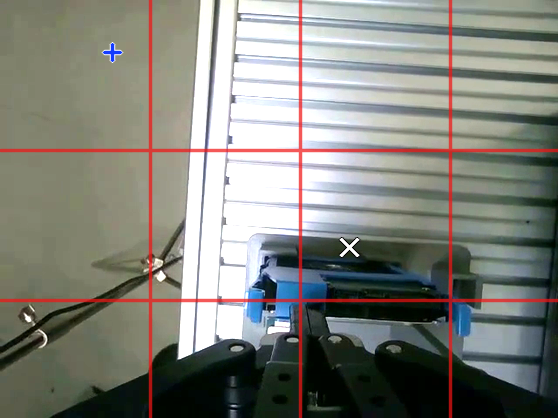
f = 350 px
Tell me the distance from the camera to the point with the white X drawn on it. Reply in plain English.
The distance from the camera to the point with the white X drawn on it comes out to 33.4 centimetres.

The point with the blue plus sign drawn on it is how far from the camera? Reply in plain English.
The point with the blue plus sign drawn on it lies at roughly 113.7 centimetres from the camera.

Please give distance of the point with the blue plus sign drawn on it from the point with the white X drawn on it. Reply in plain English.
The estimated distance from the point with the white X drawn on it to the point with the blue plus sign drawn on it is 116.3 centimetres.

